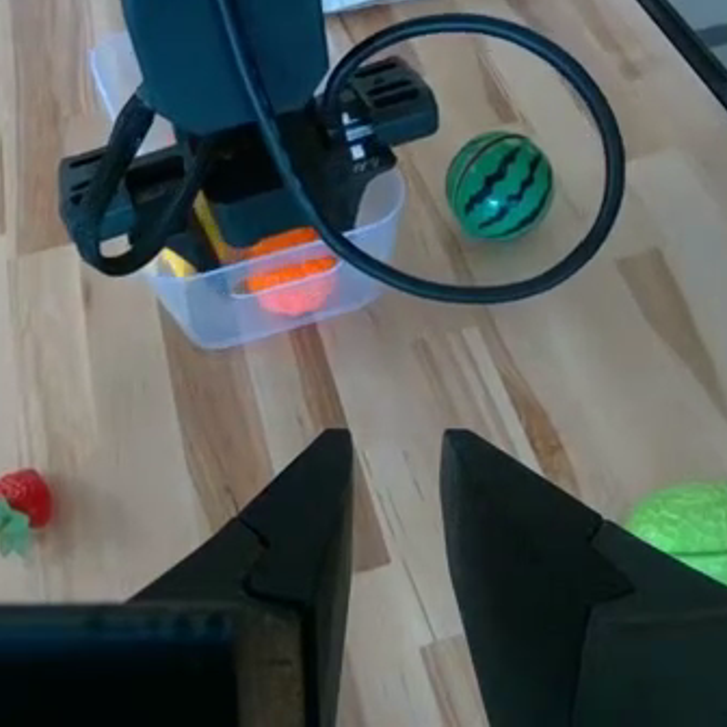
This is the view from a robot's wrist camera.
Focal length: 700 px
> Which way — right or left — should the gripper move to back off from the container at column 275, row 293?
right
> Which direction in the image, down or up, should the strawberry at column 5, row 511 be moved toward the container at column 275, row 293?
up
> Which side should the gripper move toward to increase its distance from the strawberry at column 5, row 511?
right
> Quick check: if the gripper pushes 0.1 m straight ahead, do the fingertips go beyond the container at column 275, row 293?
no
